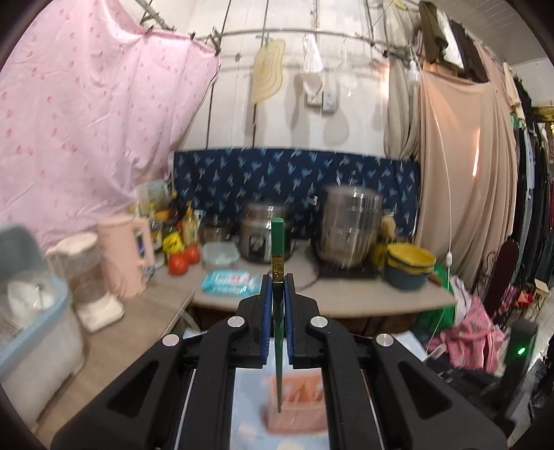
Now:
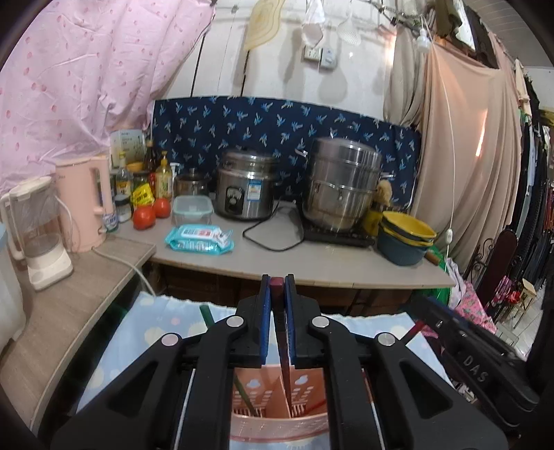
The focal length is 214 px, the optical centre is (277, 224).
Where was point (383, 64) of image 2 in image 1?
[380, 98]
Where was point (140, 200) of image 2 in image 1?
[171, 248]
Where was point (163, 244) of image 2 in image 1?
[200, 290]
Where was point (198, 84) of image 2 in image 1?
[212, 133]
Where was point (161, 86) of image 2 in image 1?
[179, 137]
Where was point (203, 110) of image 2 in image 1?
[220, 161]
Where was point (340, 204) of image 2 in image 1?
[349, 244]
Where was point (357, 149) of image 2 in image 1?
[360, 196]
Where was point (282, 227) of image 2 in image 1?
[300, 267]
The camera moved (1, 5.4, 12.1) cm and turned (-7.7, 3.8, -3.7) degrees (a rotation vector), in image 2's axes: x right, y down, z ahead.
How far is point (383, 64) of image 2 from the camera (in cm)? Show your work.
In image 1: (380, 98)
Lens distortion: too large to triangulate
Estimated depth: about 87.6 cm
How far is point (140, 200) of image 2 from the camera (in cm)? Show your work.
In image 1: (171, 248)
Lens distortion: too large to triangulate
Estimated depth: about 73.3 cm
